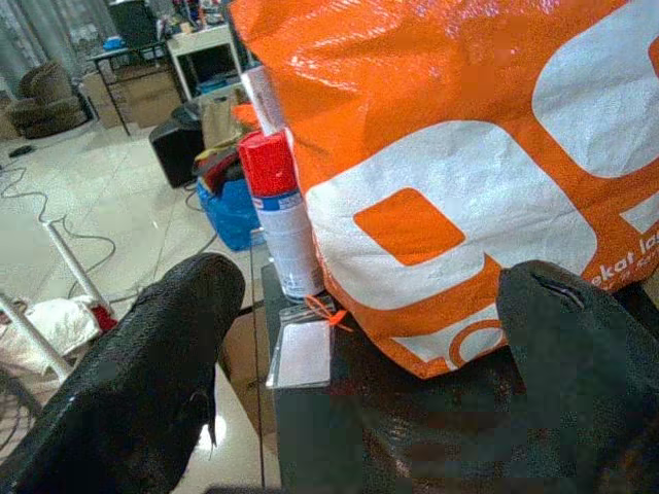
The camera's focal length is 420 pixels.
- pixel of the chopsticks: Can't see any chopsticks
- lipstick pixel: Not visible
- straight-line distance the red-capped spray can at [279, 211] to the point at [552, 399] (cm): 34.3
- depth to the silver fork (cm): Can't see any silver fork
